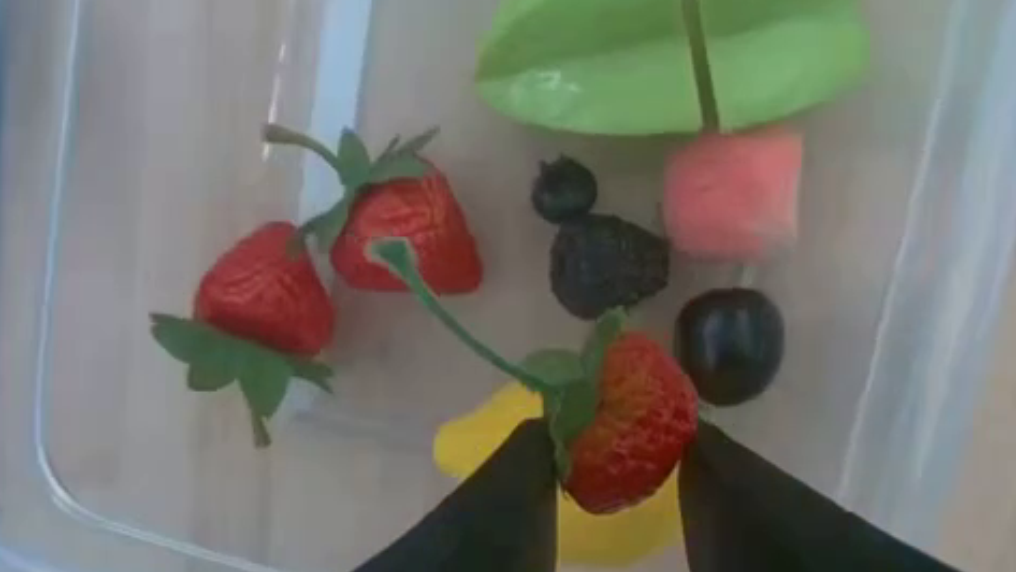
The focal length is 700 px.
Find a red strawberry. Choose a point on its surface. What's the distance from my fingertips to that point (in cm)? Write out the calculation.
Where the fingertips would meet: at (625, 466), depth ≈ 10.9 cm
Red strawberry: at (248, 345), depth ≈ 15.8 cm
Ahead = object depth − fingertip depth = 15.8 − 10.9 = 4.9 cm
Right of the fingertips ≈ -8.1 cm
Down from the fingertips ≈ -1.9 cm
Straight-line distance = √(ahead² + right² + down²) = √(4.9² + (-8.1)² + (-1.9)²) = 9.7 cm
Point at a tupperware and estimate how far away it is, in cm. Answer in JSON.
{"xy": [95, 487], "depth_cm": 19.7}
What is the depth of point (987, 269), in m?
0.158
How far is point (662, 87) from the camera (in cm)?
13.0
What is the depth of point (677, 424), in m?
0.101
